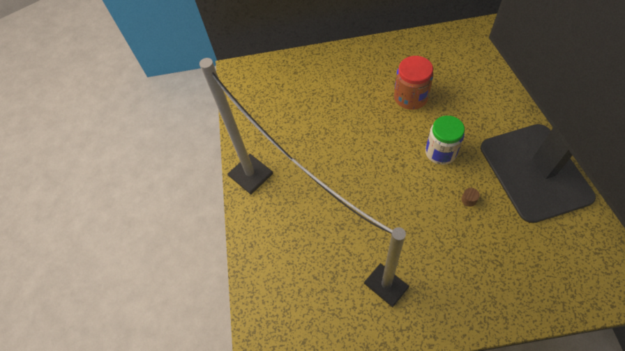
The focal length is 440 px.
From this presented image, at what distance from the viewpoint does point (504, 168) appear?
98.6 centimetres

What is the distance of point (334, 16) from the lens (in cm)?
124.6

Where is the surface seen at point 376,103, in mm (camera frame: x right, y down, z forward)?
(160, -181, 1115)

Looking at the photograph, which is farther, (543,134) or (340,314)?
(543,134)

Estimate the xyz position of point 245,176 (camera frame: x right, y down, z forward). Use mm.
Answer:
(-153, 2, 1021)

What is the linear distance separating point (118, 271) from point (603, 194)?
1.610m

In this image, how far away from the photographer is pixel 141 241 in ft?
5.829

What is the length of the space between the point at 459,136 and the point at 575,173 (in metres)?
0.279

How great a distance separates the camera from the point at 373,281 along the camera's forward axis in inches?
34.66

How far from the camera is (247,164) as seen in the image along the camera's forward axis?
979 mm

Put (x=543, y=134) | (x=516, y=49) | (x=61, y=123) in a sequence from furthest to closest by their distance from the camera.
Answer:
(x=61, y=123), (x=543, y=134), (x=516, y=49)

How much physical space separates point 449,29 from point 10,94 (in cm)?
214.5

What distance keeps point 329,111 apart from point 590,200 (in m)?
0.608

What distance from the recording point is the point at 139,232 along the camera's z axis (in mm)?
1797

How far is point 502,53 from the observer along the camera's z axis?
0.969 meters

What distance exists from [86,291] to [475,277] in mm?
1454

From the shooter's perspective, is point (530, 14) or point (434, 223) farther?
point (434, 223)

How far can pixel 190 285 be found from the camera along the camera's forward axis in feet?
5.486

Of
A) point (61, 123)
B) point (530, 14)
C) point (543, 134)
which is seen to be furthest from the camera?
point (61, 123)

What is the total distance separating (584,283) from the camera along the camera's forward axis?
86.1cm

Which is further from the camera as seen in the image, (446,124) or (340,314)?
(446,124)

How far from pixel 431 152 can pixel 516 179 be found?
191 millimetres

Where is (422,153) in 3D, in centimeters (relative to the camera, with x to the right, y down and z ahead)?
(25.5, -5.1, 103.3)
